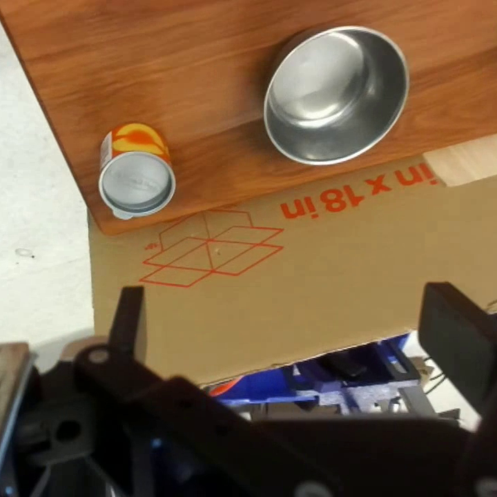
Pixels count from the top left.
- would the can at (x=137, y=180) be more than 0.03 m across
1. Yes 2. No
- 1
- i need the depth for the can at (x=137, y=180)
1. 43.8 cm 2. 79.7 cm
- 1
